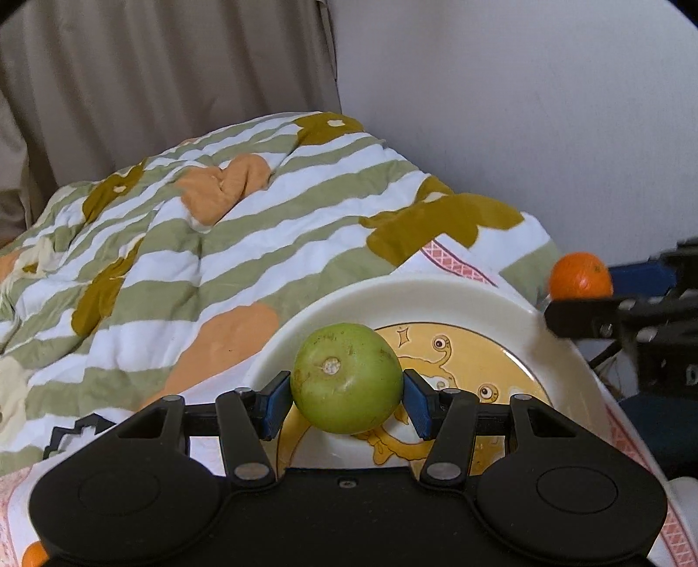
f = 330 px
[request] Does the green apple have a width below 2.3 cm? (yes/no)
[reply] No.
[request] The green apple is the goal; which way does the plate at (x=436, y=297) move relative to the camera: farther or closer?
[reply] Closer.
